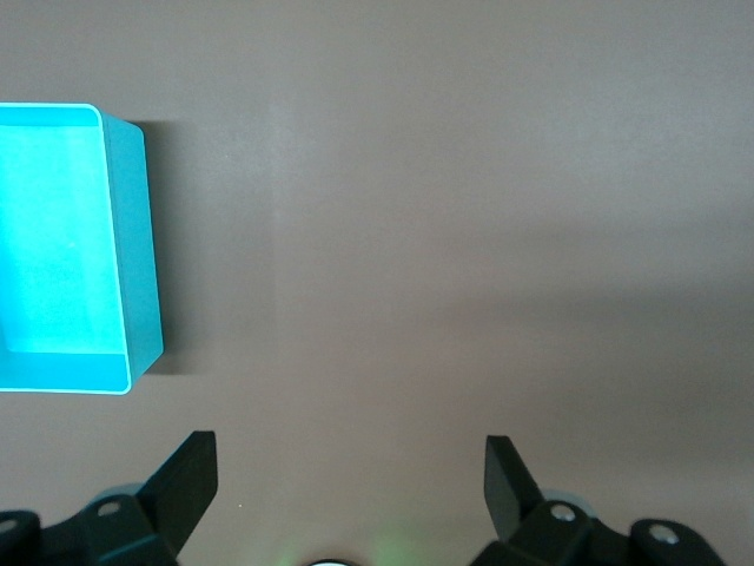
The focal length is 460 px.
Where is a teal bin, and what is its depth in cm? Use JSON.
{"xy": [79, 305], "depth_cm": 61.5}
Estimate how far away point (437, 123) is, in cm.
55.4
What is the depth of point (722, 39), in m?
0.528
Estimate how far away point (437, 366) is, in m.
0.620
